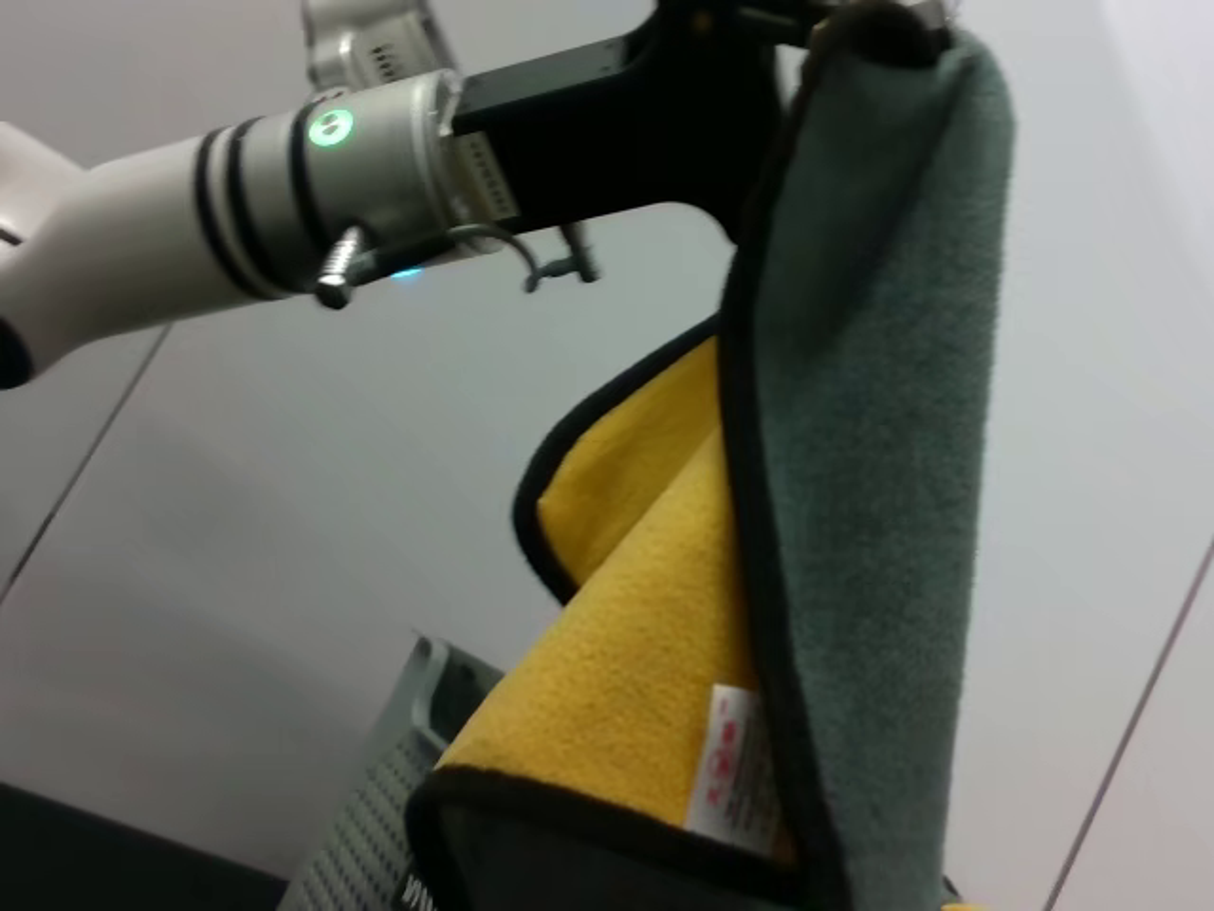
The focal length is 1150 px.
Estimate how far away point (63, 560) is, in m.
0.65
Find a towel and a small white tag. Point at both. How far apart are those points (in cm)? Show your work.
Towel: pixel (748, 520), depth ≈ 22.6 cm
Small white tag: pixel (735, 805), depth ≈ 21.0 cm
Difference across the image ≈ 5.1 cm
Depth difference = 22.6 - 21.0 = 1.6 cm
Straight-line distance = √(difference across the image² + depth difference²) = √(5.1² + 1.6²) = 5.3 cm
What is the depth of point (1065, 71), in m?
0.84
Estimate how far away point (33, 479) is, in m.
0.64
